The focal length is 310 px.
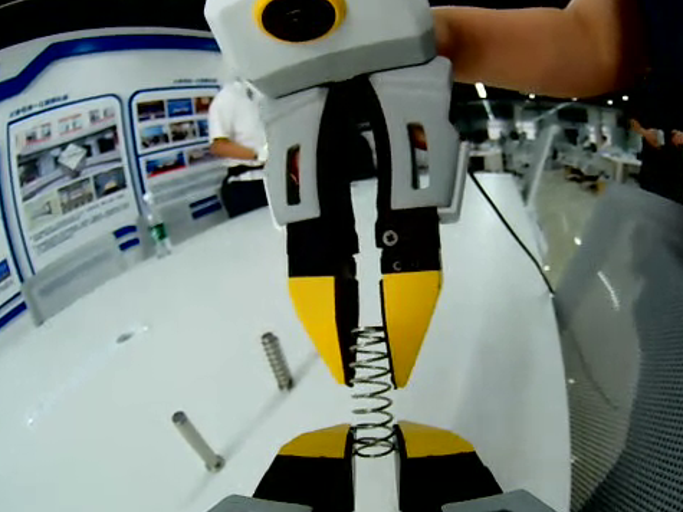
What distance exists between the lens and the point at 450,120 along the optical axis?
10.0 cm

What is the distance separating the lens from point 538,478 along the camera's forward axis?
0.121m

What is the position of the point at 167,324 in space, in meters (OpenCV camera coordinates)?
(-0.285, 0.104, 0.428)

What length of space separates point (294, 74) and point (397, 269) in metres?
0.086

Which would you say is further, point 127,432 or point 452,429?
point 127,432

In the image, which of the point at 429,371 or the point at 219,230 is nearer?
the point at 429,371

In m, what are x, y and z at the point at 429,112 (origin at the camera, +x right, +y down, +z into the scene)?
(0.031, -0.054, 0.101)

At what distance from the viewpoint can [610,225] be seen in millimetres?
234

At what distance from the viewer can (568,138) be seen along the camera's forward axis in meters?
4.187

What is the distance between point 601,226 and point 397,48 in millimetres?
314

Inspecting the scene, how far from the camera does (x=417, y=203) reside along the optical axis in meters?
0.101

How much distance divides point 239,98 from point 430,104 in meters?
1.541

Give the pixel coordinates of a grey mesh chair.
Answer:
[676,406]

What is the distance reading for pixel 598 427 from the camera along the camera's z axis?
0.472 feet

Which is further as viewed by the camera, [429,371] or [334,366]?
[429,371]

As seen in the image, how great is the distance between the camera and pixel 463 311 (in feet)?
1.064

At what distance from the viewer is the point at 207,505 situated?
14.4cm

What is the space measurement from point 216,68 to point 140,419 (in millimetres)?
3053
